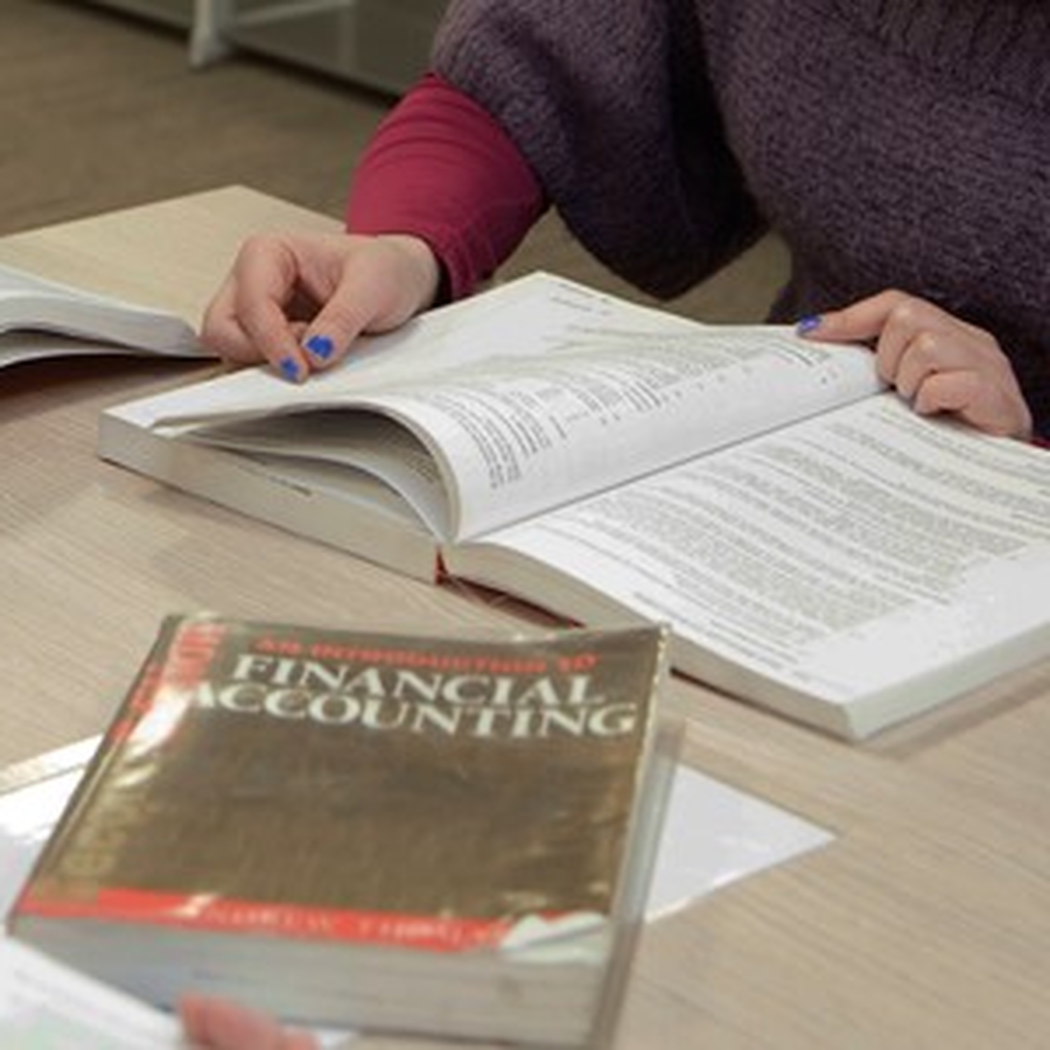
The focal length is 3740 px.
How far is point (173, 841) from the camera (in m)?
1.157
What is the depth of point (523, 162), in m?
1.750
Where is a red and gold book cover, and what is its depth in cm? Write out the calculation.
Pixel: (358, 785)
Edge pixels: (64, 820), (645, 750)
Size in pixels = √((645 - 64)² + (820 - 750)²) = 585 px
Actual size ≈ 18.5 cm
Depth = focal length × actual size / size in pixels = 3740 × 18.5 / 585 = 118.3 cm
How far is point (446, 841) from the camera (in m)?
1.153
